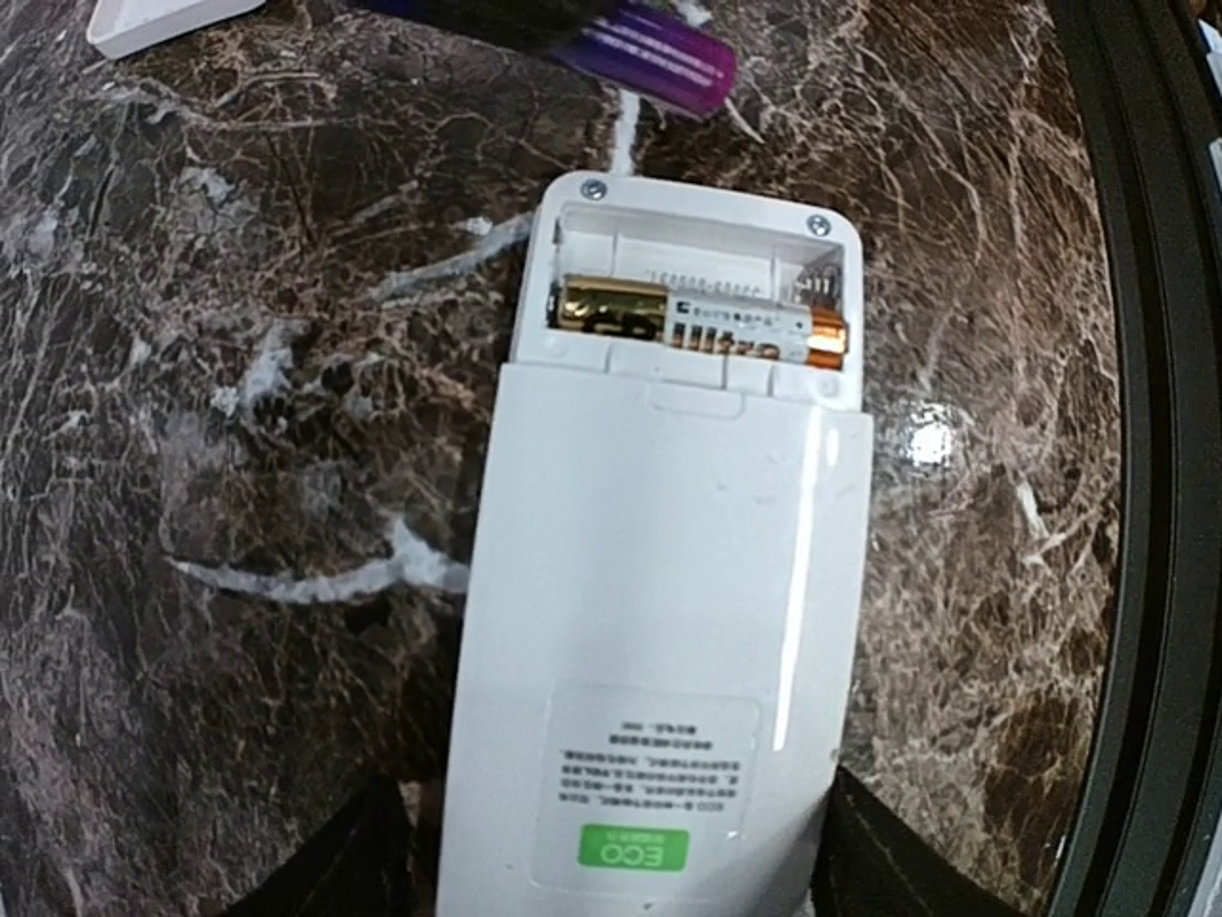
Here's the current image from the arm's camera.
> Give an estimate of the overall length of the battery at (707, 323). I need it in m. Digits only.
0.044
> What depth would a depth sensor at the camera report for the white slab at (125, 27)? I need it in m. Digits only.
0.108
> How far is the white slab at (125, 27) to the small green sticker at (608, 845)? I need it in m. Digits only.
0.200
